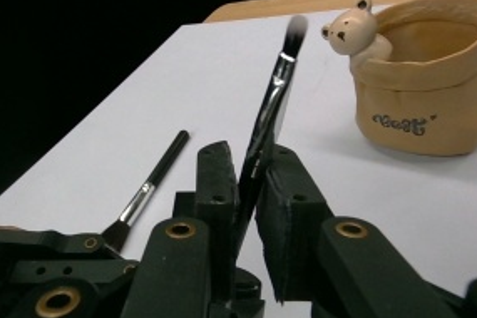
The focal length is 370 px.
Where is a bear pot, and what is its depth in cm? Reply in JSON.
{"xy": [435, 76], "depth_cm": 18.9}
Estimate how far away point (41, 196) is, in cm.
46.2
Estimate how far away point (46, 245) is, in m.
0.140
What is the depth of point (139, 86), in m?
0.560
